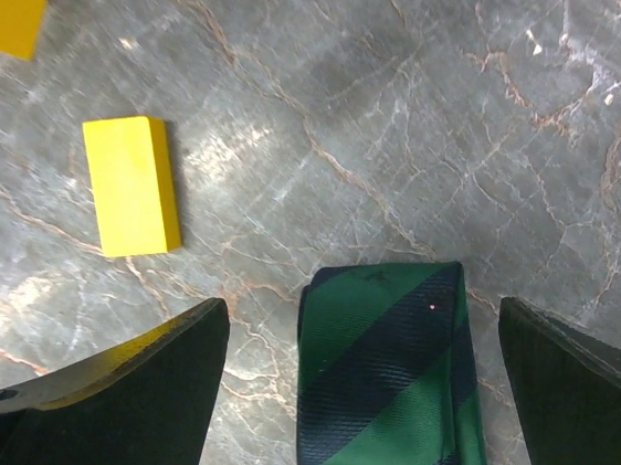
1. In an unmirrored copy of the camera image, which side of the yellow block at (x=124, y=140) would the dark green-and-navy plaid fabric necktie appear on: left or right?
A) right B) left
A)
2. Putting the yellow block at (x=124, y=140) into the spot the dark green-and-navy plaid fabric necktie currently occupies means moving it which way in the image, left or right?
A) left B) right
B)
